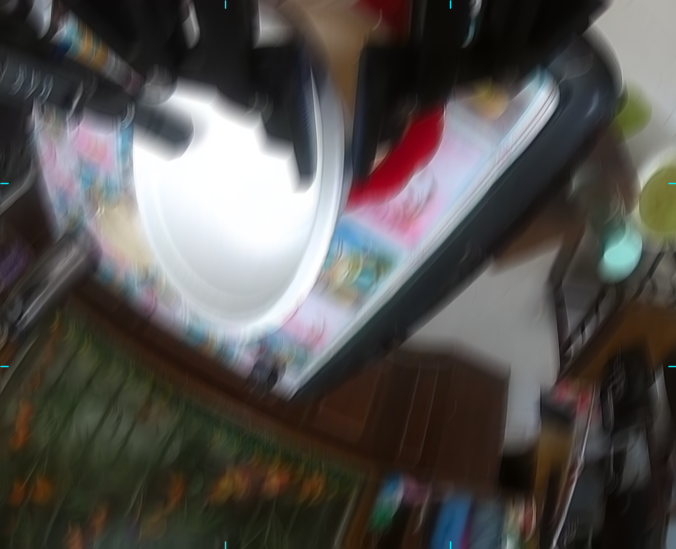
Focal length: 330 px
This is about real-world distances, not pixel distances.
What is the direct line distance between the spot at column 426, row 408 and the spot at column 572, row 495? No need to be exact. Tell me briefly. About 1169 mm, straight-line.
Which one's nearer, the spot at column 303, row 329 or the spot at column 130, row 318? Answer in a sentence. The spot at column 303, row 329 sits closer.
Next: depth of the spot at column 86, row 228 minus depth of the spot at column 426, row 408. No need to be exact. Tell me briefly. -867 mm, approximately.
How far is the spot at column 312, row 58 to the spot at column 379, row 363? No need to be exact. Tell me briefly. ~1615 mm
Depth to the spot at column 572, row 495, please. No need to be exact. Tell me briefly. Somewhere near 1228 mm.
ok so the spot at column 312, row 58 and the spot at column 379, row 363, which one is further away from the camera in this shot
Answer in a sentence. My answer is the spot at column 379, row 363.
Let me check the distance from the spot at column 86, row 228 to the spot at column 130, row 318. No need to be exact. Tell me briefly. Close to 859 mm.
